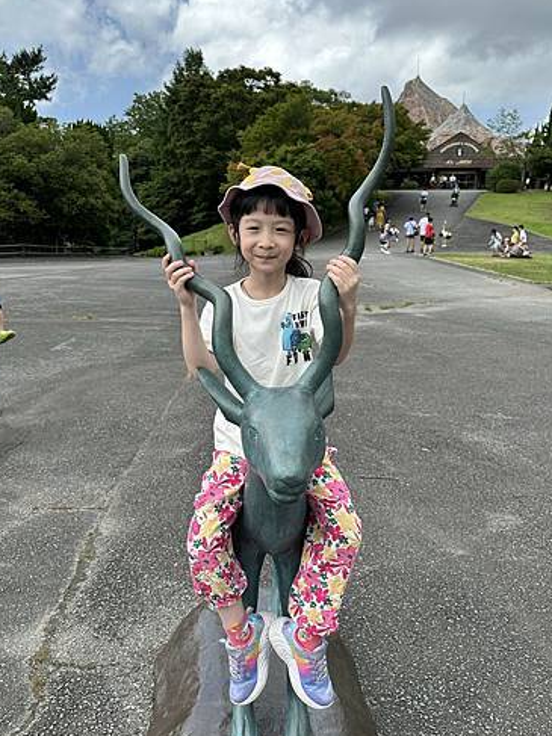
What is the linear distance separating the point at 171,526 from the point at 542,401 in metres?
4.20

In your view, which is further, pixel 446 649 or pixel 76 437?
pixel 76 437

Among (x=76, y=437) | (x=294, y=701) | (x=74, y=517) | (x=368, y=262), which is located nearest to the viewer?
(x=294, y=701)

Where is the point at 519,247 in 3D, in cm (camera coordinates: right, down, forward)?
(911, -454, 2447)

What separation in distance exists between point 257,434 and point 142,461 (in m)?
3.37

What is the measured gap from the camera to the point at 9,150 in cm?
3041

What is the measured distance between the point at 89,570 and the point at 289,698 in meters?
1.59

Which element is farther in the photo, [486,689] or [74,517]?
[74,517]

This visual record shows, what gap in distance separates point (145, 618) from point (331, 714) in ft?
3.52

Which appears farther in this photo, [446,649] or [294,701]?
[446,649]

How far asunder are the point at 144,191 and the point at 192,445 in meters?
44.5

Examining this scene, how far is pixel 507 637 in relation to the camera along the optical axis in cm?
285

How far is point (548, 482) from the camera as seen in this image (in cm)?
450

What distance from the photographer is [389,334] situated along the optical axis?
9627 mm

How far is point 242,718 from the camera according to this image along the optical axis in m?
2.04

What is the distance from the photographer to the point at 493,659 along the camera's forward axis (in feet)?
8.89

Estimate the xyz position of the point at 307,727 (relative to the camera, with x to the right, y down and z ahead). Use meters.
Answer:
(0.10, 1.09, 2.04)

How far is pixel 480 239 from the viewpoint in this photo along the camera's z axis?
107ft

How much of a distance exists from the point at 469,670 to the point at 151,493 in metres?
2.23

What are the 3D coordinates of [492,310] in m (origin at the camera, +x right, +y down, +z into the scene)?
(3.92, -1.05, 11.91)

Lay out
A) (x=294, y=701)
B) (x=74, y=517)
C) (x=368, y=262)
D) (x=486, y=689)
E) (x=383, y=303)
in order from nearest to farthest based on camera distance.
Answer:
1. (x=294, y=701)
2. (x=486, y=689)
3. (x=74, y=517)
4. (x=383, y=303)
5. (x=368, y=262)

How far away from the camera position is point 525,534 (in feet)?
12.3

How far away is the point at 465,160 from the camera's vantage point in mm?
66545
